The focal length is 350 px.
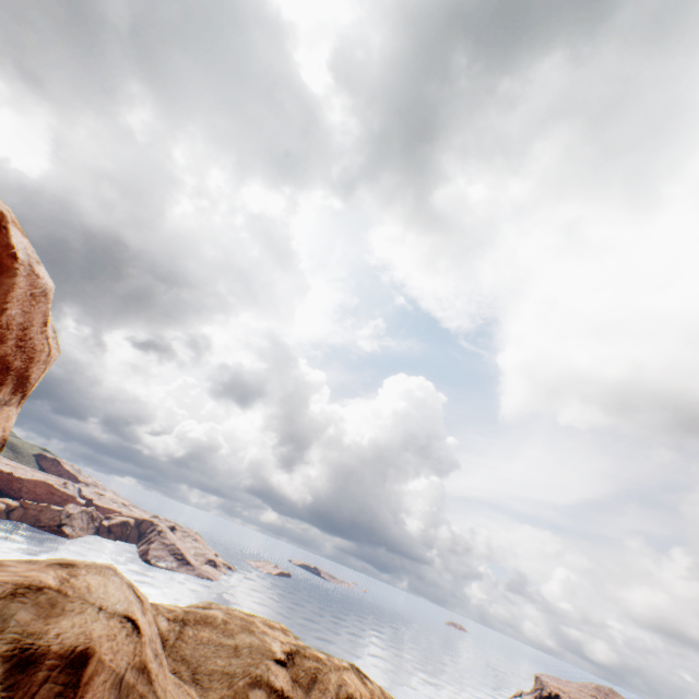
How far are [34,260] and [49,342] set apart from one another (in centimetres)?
129

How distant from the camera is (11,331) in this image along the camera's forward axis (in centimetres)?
399

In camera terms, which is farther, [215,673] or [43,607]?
[215,673]

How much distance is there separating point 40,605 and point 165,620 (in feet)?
11.7

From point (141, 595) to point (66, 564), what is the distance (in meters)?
1.18

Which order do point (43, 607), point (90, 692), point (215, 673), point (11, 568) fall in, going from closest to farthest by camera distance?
1. point (90, 692)
2. point (43, 607)
3. point (11, 568)
4. point (215, 673)

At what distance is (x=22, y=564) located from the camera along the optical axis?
427 centimetres

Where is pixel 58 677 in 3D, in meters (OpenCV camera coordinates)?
(-2.54, 2.86, 3.05)

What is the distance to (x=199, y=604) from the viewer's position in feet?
27.2

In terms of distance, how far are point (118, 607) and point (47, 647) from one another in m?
1.22

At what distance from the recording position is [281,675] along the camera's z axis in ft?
18.5

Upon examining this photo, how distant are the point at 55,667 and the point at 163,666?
1.83m

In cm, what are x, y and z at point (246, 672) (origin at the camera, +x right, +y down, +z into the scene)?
(-162, 508, 550)

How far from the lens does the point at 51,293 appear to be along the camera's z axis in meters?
4.63

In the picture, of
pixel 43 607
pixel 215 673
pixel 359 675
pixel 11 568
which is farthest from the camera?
pixel 359 675

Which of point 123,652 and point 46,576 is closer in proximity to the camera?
point 123,652

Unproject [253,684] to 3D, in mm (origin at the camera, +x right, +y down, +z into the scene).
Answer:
(-1460, 5115, 5340)

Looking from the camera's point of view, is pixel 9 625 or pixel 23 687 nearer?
pixel 23 687

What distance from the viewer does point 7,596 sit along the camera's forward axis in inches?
137

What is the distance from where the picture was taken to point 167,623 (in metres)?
6.33

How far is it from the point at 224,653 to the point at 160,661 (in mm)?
2025

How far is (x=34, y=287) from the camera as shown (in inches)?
166

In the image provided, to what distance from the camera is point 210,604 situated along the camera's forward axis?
8.28 m
